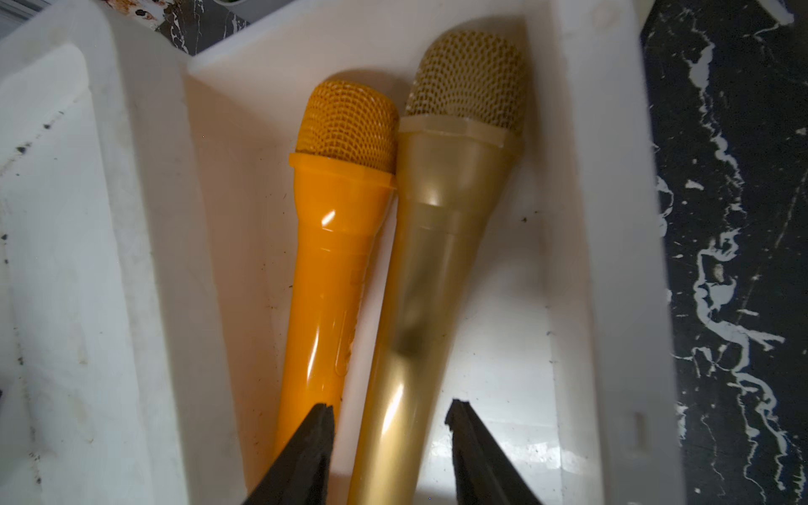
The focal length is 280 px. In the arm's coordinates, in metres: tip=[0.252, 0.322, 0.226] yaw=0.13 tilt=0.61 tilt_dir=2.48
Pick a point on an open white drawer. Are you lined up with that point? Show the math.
Open white drawer: at (613, 261)
Spot straight below the gripper: (417, 388)
Error right in the image: about 0.057 m
Error up in the image: about 0.051 m
Image right, in the arm's axes = (cos(yaw), sin(yaw)) = (cos(0.13), sin(0.13)) = (0.992, 0.130)
Image up, in the arm's axes = (-sin(yaw), cos(yaw)) = (-0.130, 0.992)
Move = error right * image right + error up * image up = 0.057 * (0.992, 0.130) + 0.051 * (-0.130, 0.992) = (0.050, 0.058) m
Goal = tip + move = (0.252, 0.322) + (0.050, 0.058) = (0.302, 0.380) m
Distance to move = sqrt(0.050^2 + 0.058^2) = 0.077 m
Lined up (within 0.02 m)? 0.077 >= 0.02, so no
